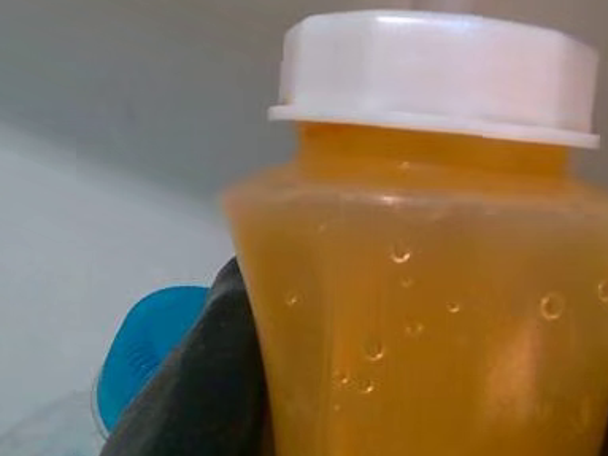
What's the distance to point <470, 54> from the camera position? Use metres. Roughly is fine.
0.06 m.
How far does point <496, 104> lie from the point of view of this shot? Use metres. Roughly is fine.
0.06 m.
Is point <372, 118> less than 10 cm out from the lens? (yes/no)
Yes.
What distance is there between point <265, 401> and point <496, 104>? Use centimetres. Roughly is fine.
4 cm.
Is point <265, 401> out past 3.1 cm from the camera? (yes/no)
Yes.
